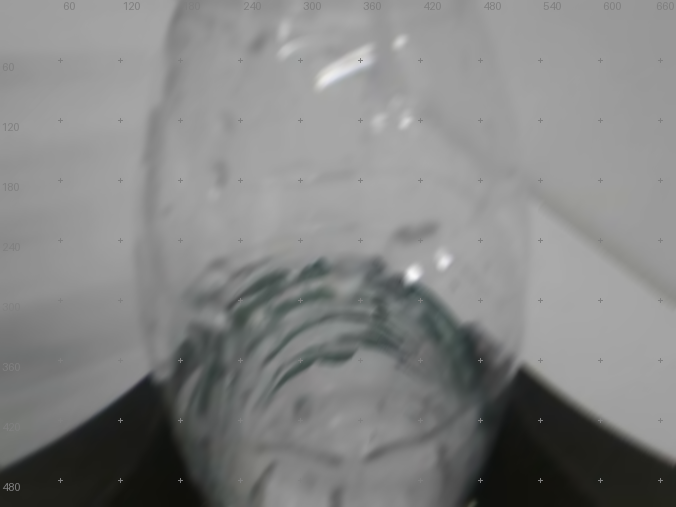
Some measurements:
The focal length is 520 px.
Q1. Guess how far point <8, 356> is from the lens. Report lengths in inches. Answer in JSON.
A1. {"value_in": 9.9}

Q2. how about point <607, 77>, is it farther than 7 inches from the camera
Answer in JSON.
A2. {"value": true}

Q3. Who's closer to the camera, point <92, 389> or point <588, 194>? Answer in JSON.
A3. {"value": "point <92, 389>"}

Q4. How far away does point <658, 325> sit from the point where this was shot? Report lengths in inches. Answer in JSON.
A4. {"value_in": 15.1}

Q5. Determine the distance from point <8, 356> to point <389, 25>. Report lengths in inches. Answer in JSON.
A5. {"value_in": 13.5}

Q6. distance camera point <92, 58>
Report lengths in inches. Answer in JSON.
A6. {"value_in": 17.3}

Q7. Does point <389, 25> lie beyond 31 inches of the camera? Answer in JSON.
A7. {"value": false}

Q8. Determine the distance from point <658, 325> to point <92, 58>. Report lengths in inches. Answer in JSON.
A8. {"value_in": 19.5}

